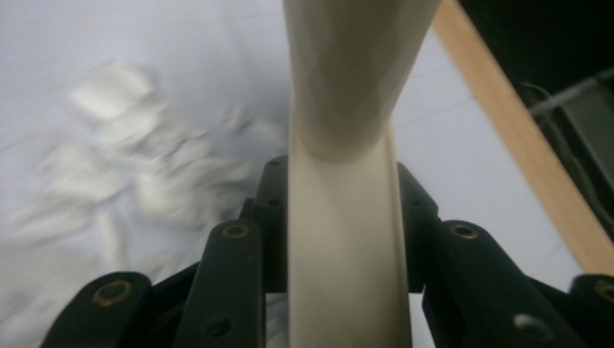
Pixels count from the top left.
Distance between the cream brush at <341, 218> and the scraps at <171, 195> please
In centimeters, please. 8.0 centimeters
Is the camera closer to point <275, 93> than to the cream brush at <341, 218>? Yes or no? no
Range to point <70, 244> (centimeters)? 10.9 centimeters
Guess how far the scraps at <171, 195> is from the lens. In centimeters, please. 12.8 centimeters
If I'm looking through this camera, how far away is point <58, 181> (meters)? 0.114 meters
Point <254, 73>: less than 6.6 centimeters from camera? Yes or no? no
